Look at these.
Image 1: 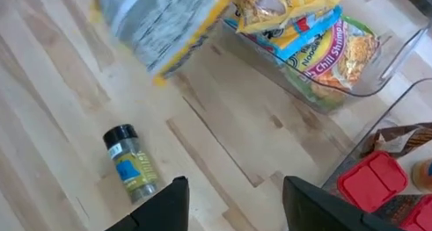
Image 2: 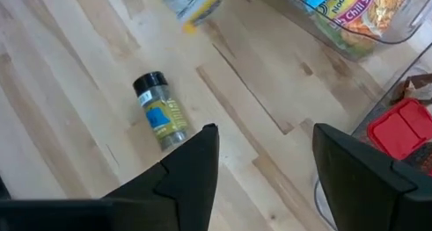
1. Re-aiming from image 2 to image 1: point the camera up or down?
up
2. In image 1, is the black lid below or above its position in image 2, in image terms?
below
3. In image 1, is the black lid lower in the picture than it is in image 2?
yes
